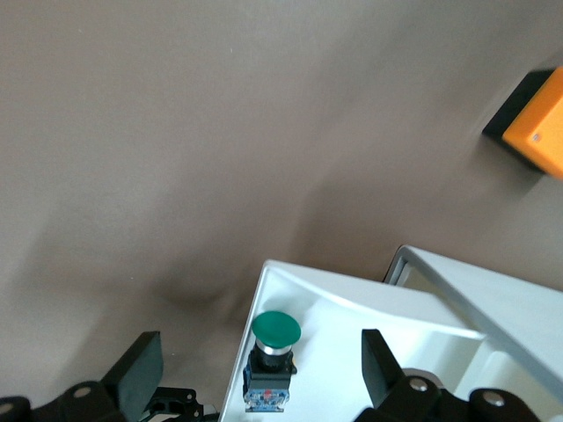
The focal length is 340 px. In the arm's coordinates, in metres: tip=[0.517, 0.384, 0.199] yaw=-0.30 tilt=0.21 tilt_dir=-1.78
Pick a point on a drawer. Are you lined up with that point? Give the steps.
Drawer: pixel (352, 325)
Where the gripper would land: (266, 208)
Gap right in the image ≈ 0.069 m
Gap up in the image ≈ -0.072 m
Image right, in the arm's axes = (cos(yaw), sin(yaw)) = (cos(-0.30), sin(-0.30)) = (0.955, -0.296)
Image up, in the arm's axes = (-sin(yaw), cos(yaw)) = (0.296, 0.955)
Move = gap right × image right + gap up × image up = 0.069 × (0.955, -0.296) + (-0.072) × (0.296, 0.955) = (0.045, -0.089) m
New position = tip + move = (0.517, 0.384) + (0.045, -0.089) = (0.562, 0.295) m
Length of the move = √(0.045² + (-0.089)²) = 0.100 m
Lined up (within 0.02 m)? 0.100 ≥ 0.02, so no
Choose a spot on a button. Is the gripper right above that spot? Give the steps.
Button: pixel (271, 355)
Where the gripper would land: (266, 208)
Gap right in the image ≈ 0.002 m
Gap up in the image ≈ -0.068 m
Image right, in the arm's axes = (cos(yaw), sin(yaw)) = (cos(-0.30), sin(-0.30)) = (0.955, -0.296)
Image up, in the arm's axes = (-sin(yaw), cos(yaw)) = (0.296, 0.955)
Move = gap right × image right + gap up × image up = 0.002 × (0.955, -0.296) + (-0.068) × (0.296, 0.955) = (-0.018, -0.066) m
New position = tip + move = (0.517, 0.384) + (-0.018, -0.066) = (0.499, 0.318) m
Length of the move = √((-0.018)² + (-0.066)²) = 0.068 m
Lined up (within 0.02 m)? 0.068 ≥ 0.02, so no
